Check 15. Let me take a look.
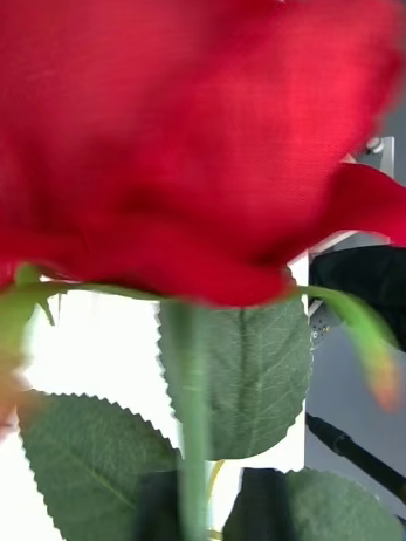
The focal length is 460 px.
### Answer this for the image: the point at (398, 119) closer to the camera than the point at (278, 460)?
No

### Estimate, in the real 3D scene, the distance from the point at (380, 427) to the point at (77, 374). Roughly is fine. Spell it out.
One hundred eighty-three centimetres

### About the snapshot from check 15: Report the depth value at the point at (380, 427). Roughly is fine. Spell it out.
One hundred eighty-three centimetres

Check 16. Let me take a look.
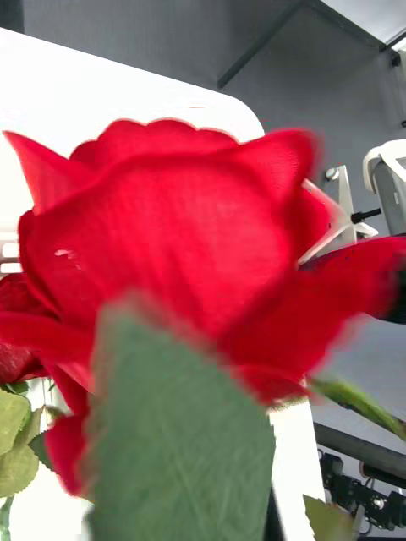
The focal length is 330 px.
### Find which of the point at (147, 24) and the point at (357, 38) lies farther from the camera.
The point at (357, 38)

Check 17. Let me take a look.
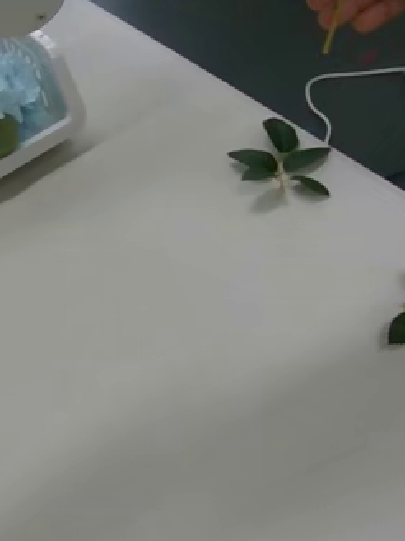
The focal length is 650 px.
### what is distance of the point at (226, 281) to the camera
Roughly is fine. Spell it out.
Sixty-four centimetres

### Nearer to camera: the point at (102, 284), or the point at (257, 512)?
The point at (257, 512)

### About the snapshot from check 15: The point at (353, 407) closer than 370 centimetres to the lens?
Yes

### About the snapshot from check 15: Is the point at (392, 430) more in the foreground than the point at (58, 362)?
No

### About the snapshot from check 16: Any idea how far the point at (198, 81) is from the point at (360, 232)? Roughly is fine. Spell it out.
One hundred one centimetres

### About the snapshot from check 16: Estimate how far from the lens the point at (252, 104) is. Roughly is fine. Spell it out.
One hundred fifty-three centimetres

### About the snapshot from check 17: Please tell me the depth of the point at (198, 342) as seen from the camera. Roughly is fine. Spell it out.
Fifty-nine centimetres

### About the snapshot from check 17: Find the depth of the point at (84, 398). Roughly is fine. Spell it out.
Fifty-seven centimetres

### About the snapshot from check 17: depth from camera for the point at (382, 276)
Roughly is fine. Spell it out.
Sixty-one centimetres

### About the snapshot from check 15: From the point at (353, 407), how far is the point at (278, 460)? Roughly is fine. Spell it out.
One hundred forty-eight centimetres

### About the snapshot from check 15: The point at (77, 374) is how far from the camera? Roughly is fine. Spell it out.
Twenty-seven centimetres

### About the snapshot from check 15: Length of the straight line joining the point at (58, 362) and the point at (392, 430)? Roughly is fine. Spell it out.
One hundred ninety-three centimetres

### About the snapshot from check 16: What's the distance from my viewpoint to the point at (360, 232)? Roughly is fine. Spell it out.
One hundred sixty centimetres

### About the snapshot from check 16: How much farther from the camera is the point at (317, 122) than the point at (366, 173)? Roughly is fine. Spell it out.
Fifty-one centimetres

